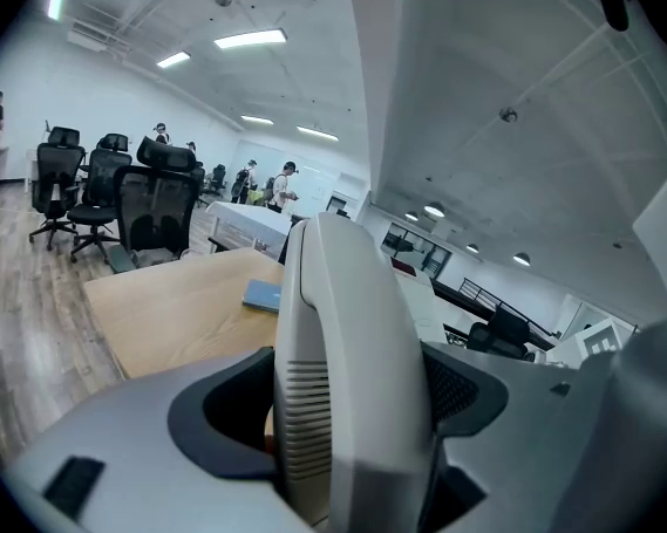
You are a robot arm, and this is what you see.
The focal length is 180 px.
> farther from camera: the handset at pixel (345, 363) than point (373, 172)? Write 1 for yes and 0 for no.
0
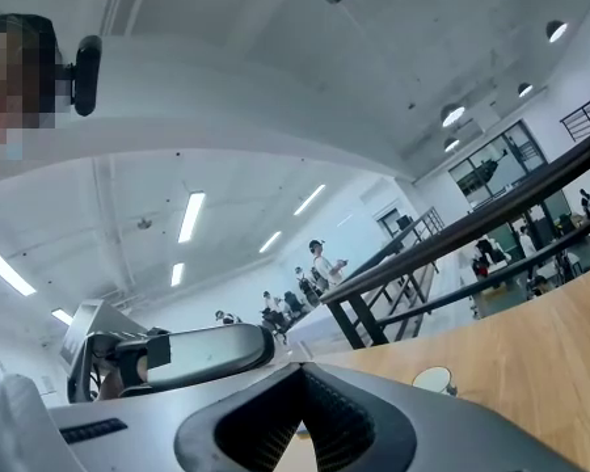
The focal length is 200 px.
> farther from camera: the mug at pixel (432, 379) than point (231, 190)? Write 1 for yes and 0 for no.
0
